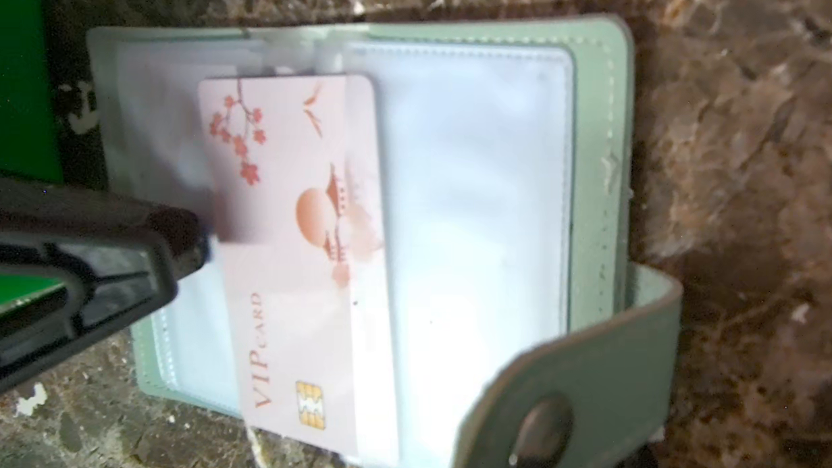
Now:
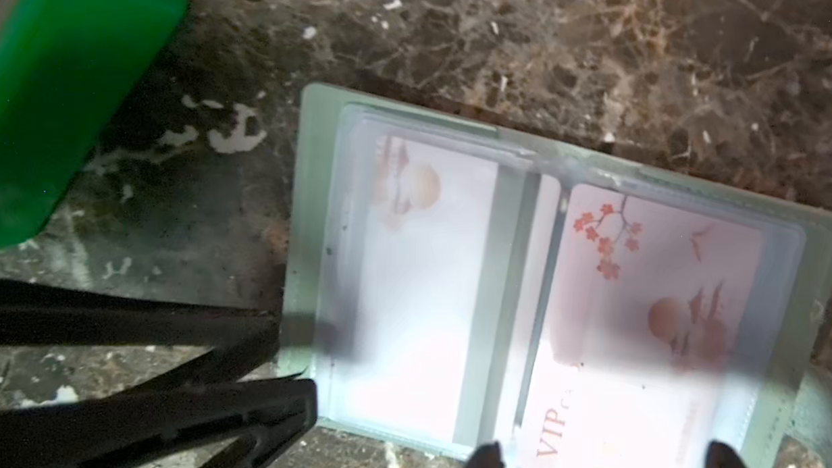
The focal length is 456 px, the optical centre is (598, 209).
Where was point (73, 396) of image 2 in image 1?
[44, 389]
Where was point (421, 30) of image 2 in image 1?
out of view
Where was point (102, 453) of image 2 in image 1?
moved
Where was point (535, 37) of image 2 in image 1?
out of view
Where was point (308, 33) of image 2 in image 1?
out of view
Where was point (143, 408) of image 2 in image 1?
moved
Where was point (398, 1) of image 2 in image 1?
out of view
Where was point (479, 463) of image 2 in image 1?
on the gripper
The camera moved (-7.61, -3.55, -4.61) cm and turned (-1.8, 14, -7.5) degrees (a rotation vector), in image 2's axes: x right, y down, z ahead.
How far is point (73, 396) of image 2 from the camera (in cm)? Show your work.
Same point in image 1: (44, 389)
Lens distortion: small, but non-square pixels can throw off triangulation
Depth ≈ 17.5 cm
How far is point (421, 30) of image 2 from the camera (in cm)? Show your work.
Same point in image 1: out of view, so can't triangulate
Depth ≈ 13.7 cm
